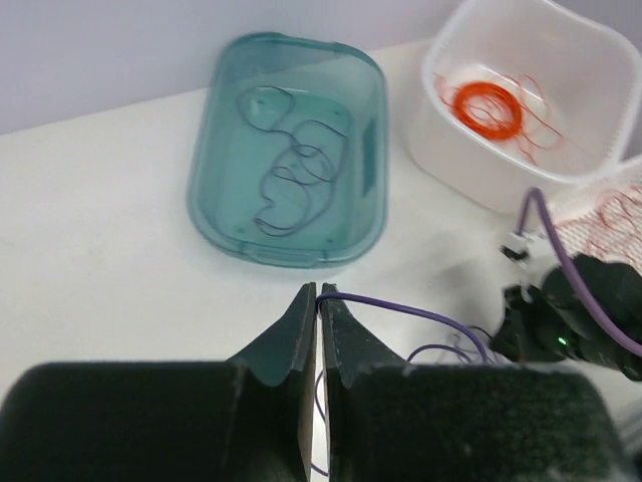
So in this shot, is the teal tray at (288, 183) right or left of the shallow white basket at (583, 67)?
Left
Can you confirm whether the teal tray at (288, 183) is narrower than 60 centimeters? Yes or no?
Yes
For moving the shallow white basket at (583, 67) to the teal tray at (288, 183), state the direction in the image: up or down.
Down
